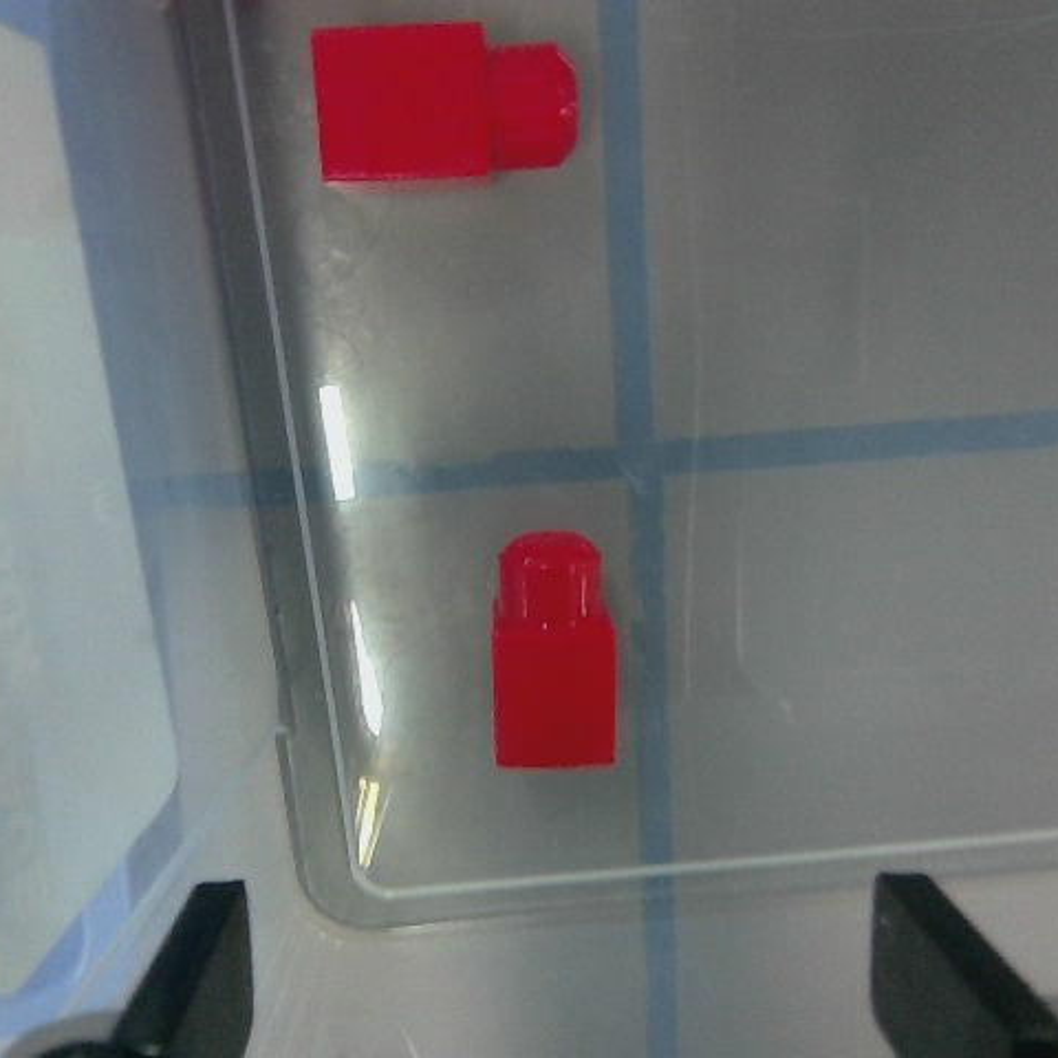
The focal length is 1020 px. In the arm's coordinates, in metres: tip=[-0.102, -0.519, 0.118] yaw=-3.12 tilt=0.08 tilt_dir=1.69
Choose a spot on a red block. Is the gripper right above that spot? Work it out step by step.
Red block: pixel (554, 638)
Where the gripper would land: (524, 690)
Error right in the image ≈ 0.008 m
Error up in the image ≈ 0.014 m
Image right, in the arm's axes = (cos(yaw), sin(yaw)) = (cos(-3.12), sin(-3.12)) = (-1.000, -0.022)
Image up, in the arm's axes = (-sin(yaw), cos(yaw)) = (0.022, -1.000)
Move = error right · image right + error up · image up = 0.008 · (-1.000, -0.022) + 0.014 · (0.022, -1.000) = (-0.008, -0.014) m
Target = tip + move = (-0.102, -0.519) + (-0.008, -0.014) = (-0.110, -0.533) m
Distance to move = √((-0.008)² + (-0.014)²) = 0.016 m
Lined up (within 0.02 m)? 0.016 < 0.02, so yes
